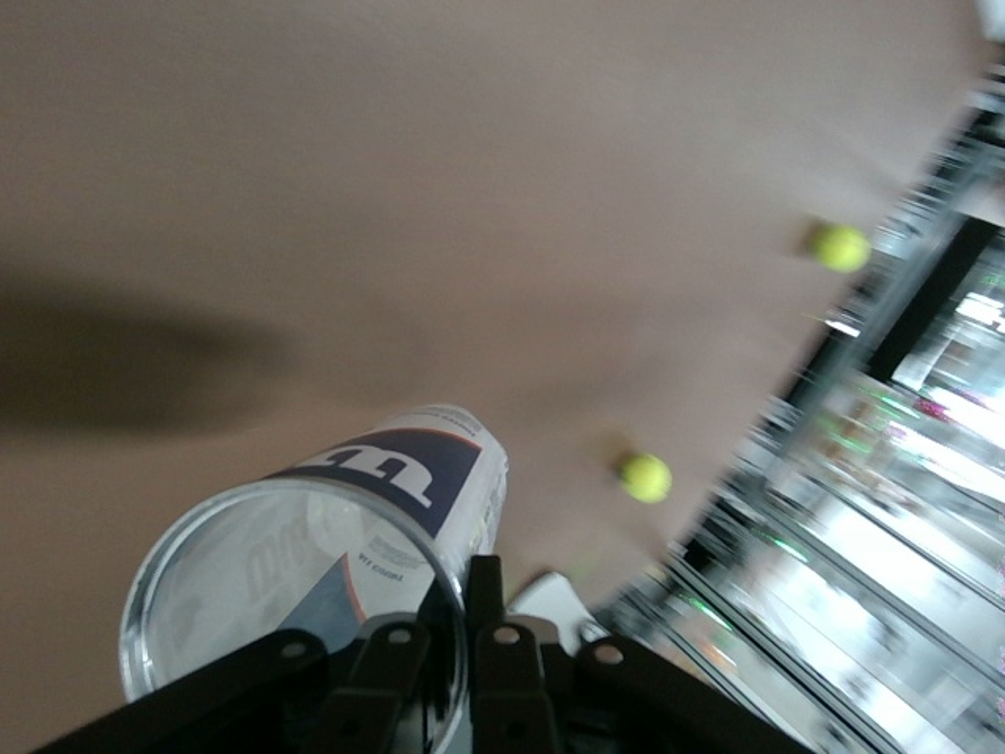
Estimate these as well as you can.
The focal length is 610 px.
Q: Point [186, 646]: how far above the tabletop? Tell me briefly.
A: Its height is 19.3 centimeters.
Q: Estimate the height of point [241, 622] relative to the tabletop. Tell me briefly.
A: Its height is 19.1 centimeters.
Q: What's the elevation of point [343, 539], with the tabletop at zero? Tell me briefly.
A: It's 17.8 centimeters up.
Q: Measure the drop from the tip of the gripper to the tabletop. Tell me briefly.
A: The tips are 23.3 centimeters up.
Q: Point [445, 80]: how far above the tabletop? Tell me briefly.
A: Its height is 0.0 centimeters.
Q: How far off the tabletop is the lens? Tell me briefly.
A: It's 29.1 centimeters up.
